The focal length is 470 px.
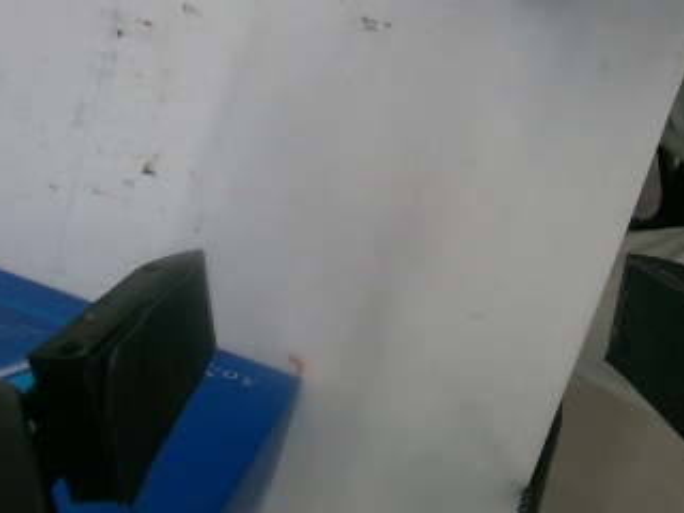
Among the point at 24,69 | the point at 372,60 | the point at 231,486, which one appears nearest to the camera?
the point at 231,486

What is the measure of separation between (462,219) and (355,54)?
0.104m

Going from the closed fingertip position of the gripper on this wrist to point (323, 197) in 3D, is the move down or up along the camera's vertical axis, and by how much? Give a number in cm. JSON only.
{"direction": "up", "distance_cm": 4.0}

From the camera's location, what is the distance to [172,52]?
0.258 meters

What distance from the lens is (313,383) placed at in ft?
0.866

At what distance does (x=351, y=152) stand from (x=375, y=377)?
0.409 ft

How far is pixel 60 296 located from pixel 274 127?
15.4 centimetres

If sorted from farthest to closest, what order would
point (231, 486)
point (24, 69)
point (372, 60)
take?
1. point (24, 69)
2. point (372, 60)
3. point (231, 486)

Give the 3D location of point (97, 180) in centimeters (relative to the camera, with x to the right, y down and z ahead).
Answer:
(-13.8, -4.3, 26.9)

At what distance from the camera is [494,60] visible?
0.781 ft

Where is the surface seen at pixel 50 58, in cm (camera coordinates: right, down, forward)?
(-16.3, -11.1, 26.7)

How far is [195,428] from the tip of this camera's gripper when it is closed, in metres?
0.129

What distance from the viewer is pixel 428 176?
0.247 m

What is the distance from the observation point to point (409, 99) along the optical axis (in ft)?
0.803

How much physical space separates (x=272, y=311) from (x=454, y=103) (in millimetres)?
150

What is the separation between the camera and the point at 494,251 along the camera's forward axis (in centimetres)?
24.6

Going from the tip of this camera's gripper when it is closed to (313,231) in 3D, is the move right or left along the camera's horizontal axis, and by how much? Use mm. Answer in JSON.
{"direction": "left", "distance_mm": 31}

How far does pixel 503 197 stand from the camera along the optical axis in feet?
0.798

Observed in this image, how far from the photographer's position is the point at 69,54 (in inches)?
10.44

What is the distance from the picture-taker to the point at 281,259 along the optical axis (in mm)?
260

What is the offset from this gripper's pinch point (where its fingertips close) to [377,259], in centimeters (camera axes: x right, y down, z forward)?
(0.4, -0.6, 14.1)

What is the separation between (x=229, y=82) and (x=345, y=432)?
0.205 meters

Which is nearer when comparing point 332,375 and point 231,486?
point 231,486

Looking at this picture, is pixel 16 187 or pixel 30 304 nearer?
pixel 30 304

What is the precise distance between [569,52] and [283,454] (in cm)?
27.0

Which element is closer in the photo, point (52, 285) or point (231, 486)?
point (231, 486)

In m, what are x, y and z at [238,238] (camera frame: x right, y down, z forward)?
(-0.057, -0.010, 0.262)
